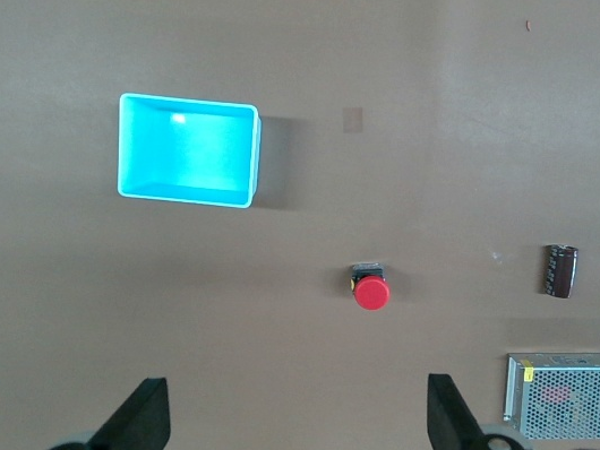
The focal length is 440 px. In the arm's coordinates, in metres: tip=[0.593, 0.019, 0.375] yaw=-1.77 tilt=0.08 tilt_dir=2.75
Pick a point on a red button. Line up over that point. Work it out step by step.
Red button: pixel (370, 290)
Spot straight below the gripper: (324, 218)
Error right in the picture ≈ 0.051 m
Error up in the picture ≈ -0.068 m
Picture right, in the arm's axes = (cos(yaw), sin(yaw)) = (cos(-1.77), sin(-1.77)) = (-0.198, -0.980)
Picture up, in the arm's axes = (-sin(yaw), cos(yaw)) = (0.980, -0.198)
Move = error right × picture right + error up × picture up = 0.051 × (-0.198, -0.980) + (-0.068) × (0.980, -0.198) = (-0.077, -0.037) m
New position = tip + move = (0.593, 0.019) + (-0.077, -0.037) = (0.516, -0.018) m
Length of the move = √((-0.077)² + (-0.037)²) = 0.085 m
Already lined up (within 0.02 m)? 0.085 ≥ 0.02, so no
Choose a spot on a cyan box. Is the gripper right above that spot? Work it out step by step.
Cyan box: pixel (187, 152)
Spot straight below the gripper: (324, 218)
Error right in the picture ≈ -0.164 m
Error up in the picture ≈ 0.085 m
Picture right, in the arm's axes = (cos(yaw), sin(yaw)) = (cos(-1.77), sin(-1.77)) = (-0.198, -0.980)
Picture up, in the arm's axes = (-sin(yaw), cos(yaw)) = (0.980, -0.198)
Move = error right × picture right + error up × picture up = -0.164 × (-0.198, -0.980) + 0.085 × (0.980, -0.198) = (0.116, 0.144) m
New position = tip + move = (0.593, 0.019) + (0.116, 0.144) = (0.709, 0.163) m
Length of the move = √(0.116² + 0.144²) = 0.185 m
Lined up (within 0.02 m)? 0.185 ≥ 0.02, so no
